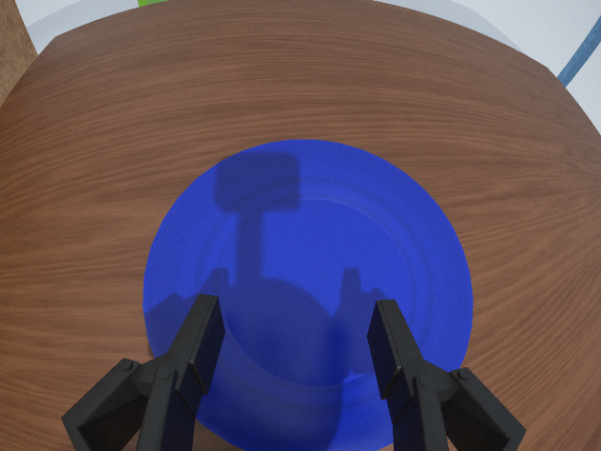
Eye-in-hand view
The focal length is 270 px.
What's the camera's distance to the plate near (306, 290) in centimetres? Tell me briefly. -> About 15.3cm from the camera.
what depth is pixel (362, 302) at
Give it in centimetres. Tell me briefly. -> Close to 15.4cm.
Find the depth of pixel (234, 132). Give it in centimetres. Answer in a sentence. -> Pixel (234, 132) sits about 20.4cm away.
What depth does the camera see pixel (118, 59) at in centimetres? Answer in a sentence. -> The camera is 24.6cm from pixel (118, 59).
In this picture, how far from the camera is pixel (285, 342) in centimetres? Tell me briefly. -> Somewhere near 13.9cm.
